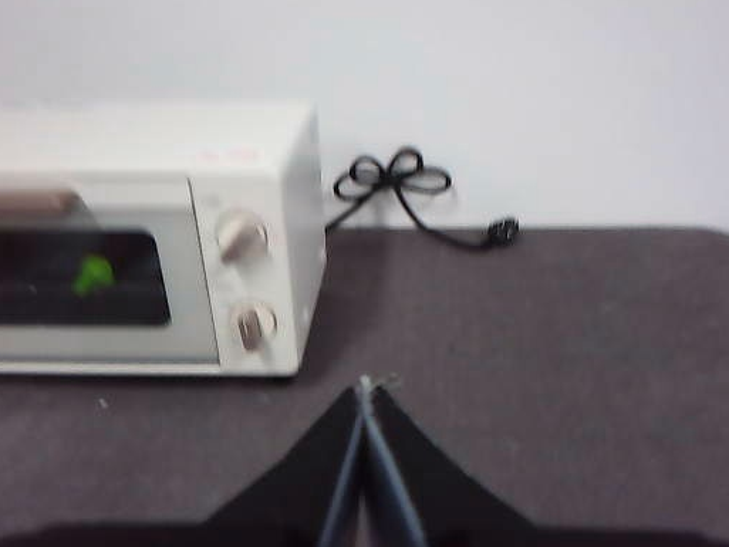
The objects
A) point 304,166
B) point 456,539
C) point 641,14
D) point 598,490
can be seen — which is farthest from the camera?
point 641,14

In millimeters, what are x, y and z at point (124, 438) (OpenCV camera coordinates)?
(-186, 128, 498)

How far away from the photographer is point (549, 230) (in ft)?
2.734

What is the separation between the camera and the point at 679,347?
0.597m

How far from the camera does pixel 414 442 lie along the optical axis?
0.336ft

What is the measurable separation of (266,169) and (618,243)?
1.706 ft

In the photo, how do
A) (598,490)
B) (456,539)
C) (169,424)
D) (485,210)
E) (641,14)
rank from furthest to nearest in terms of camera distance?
(485,210)
(641,14)
(169,424)
(598,490)
(456,539)

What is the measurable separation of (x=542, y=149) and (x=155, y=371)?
533mm

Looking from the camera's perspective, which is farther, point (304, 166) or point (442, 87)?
point (442, 87)

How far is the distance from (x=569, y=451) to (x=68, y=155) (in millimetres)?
432

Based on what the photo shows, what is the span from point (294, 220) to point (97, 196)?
0.143 meters

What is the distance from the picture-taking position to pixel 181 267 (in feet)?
1.577

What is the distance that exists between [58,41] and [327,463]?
0.820 meters

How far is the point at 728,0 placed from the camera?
0.712 meters

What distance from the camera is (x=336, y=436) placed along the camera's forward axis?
103 mm

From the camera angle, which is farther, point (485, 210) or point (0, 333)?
point (485, 210)

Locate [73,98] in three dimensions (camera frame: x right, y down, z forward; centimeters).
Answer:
(-36.1, -21.7, 80.0)

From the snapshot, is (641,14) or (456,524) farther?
(641,14)

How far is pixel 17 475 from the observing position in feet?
1.524

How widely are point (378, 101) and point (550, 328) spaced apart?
348mm

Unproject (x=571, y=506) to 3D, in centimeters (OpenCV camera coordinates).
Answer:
(14.0, 15.8, 43.3)

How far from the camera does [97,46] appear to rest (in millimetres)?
768

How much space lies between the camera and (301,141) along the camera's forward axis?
1.758 ft
